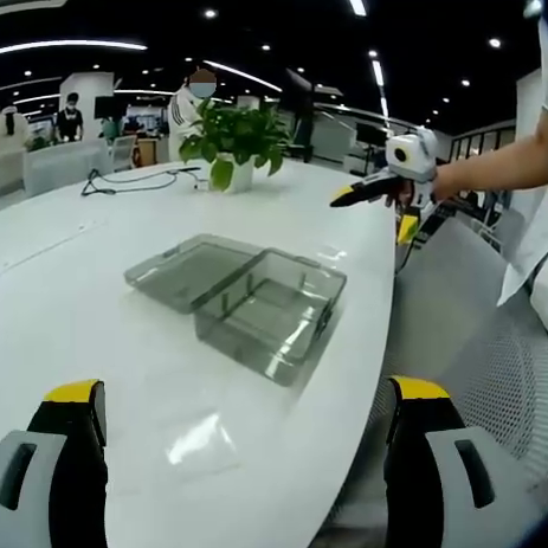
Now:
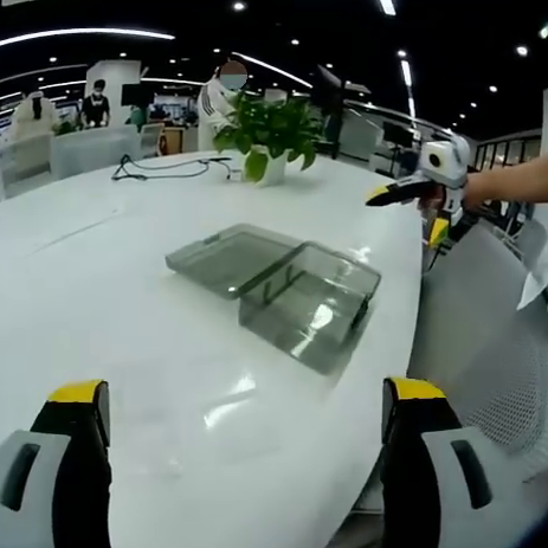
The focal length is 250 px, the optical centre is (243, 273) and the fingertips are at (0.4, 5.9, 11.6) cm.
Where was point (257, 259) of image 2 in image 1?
[216, 270]
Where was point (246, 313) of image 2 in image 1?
[204, 326]
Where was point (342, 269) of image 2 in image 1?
[306, 274]
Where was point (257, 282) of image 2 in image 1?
[214, 294]
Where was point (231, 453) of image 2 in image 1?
[192, 472]
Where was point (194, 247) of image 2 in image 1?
[153, 262]
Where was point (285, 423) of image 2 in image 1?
[246, 439]
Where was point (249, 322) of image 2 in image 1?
[207, 336]
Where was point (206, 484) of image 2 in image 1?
[170, 503]
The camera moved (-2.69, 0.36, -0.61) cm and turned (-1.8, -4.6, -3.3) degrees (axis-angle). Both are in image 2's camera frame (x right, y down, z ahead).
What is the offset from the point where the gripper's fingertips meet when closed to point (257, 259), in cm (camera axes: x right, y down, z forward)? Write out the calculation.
Match in image 1: (216, 270)
Lens distortion: small
With the camera's turn undone = (216, 270) rotated by (1.8, 4.6, 3.3) degrees = (237, 261)
Parallax in x = 237 − 257 = -20 px
Pixels from centre = 237 − 243 = -6 px
Depth = (focal length × move right − pixels from centre × move ahead) / parallax = (250 × (-2.69) − (-6) × (-0.61)) / (-20) = (-672.5 − 3.66) / (-20) = -676.16 / (-20) = 33.8 cm
Right of the camera = (x − centre x) × depth / focal length = (257 − 243) × 33.8 / 250 = 1.9 cm
Down from the camera = (y − centre y) × depth / focal length = (259 − 273) × 33.8 / 250 = -1.9 cm
From the fingertips = (right, down, depth) − fingertips = (1.9, -1.9, 33.8) − (0.4, 5.9, 11.6) = (1.5, -7.8, 22.2) cm
Between the fingers? no
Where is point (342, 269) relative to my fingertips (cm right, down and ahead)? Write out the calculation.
Match in image 1: (306, 274)
Lens distortion: too large to triangulate
Depth ≈ 32.6 cm
Right of the camera ≈ 13.7 cm
Down from the camera ≈ -0.5 cm
From the fingertips = (right, down, depth) − fingertips = (13.7, -0.5, 32.6) − (0.4, 5.9, 11.6) = (13.3, -6.4, 21.0) cm
Between the fingers? no
